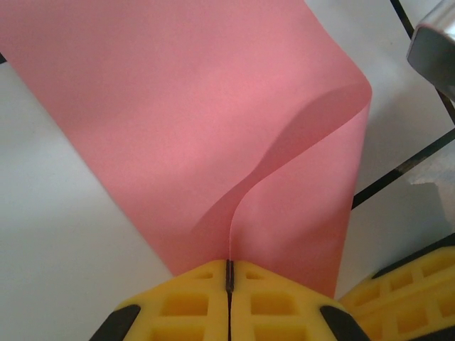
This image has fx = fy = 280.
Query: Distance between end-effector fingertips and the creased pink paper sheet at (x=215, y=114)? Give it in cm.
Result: About 5.5 cm straight-line.
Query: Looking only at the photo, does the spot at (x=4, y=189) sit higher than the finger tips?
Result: Yes.
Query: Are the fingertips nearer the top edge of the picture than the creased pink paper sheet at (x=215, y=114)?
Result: No.
